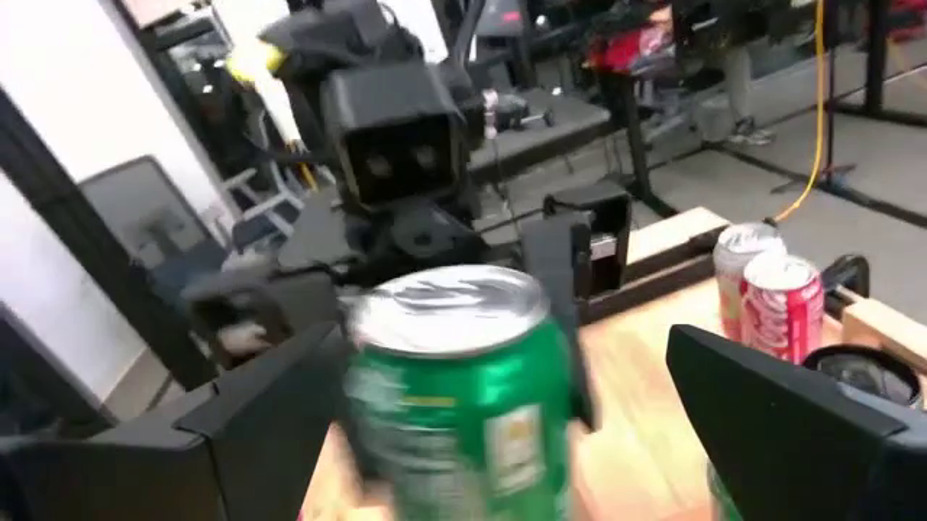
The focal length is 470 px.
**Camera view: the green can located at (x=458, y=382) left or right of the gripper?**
Left

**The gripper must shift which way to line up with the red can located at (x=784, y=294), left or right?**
Right

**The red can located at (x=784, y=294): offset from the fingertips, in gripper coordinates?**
Right: 0.257 m, then down: 0.113 m, then forward: 0.268 m

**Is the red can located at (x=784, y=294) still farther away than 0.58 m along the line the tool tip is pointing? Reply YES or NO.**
NO

